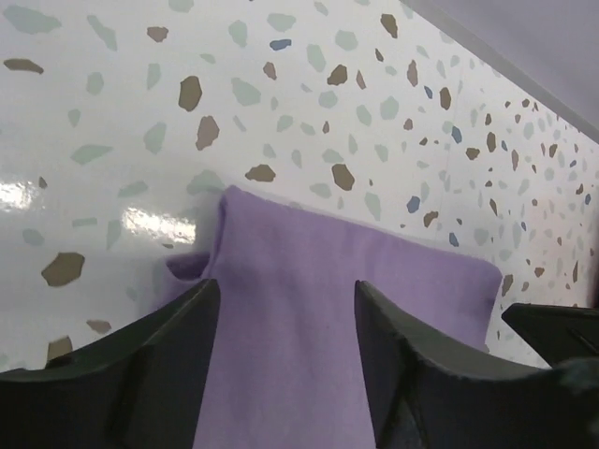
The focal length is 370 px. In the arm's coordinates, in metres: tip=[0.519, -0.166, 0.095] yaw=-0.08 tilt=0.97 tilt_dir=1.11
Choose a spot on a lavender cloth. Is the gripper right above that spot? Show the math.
Lavender cloth: at (285, 381)
Going straight down, the gripper lands at: (230, 273)
Offset right in the image ≈ 0.039 m
Offset up in the image ≈ -0.070 m
Image right, in the arm's axes = (cos(yaw), sin(yaw)) = (cos(-0.08), sin(-0.08)) = (0.997, -0.080)
Image up, in the arm's axes = (-sin(yaw), cos(yaw)) = (0.080, 0.997)
Move = offset right × image right + offset up × image up = 0.039 × (0.997, -0.080) + (-0.070) × (0.080, 0.997) = (0.033, -0.073) m
Goal = tip + move = (0.519, -0.166) + (0.033, -0.073) = (0.552, -0.239) m
Distance to move = √(0.033² + (-0.073)²) = 0.080 m
Lined up (within 0.02 m)? 0.080 ≥ 0.02, so no
